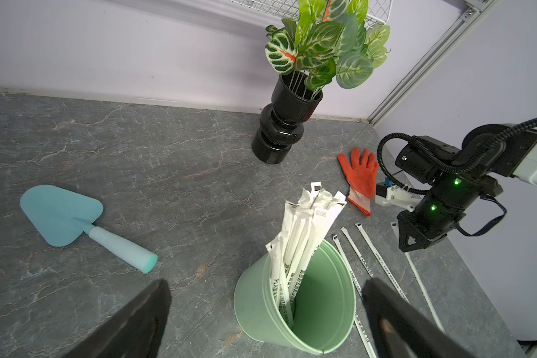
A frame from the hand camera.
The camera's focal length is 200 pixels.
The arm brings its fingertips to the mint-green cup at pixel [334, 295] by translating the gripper 7.9 centimeters to the right, 12.1 centimeters down and 8.0 centimeters forward.
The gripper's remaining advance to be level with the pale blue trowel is 17.8 centimeters.
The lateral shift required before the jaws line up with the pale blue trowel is 29.4 centimeters to the left.
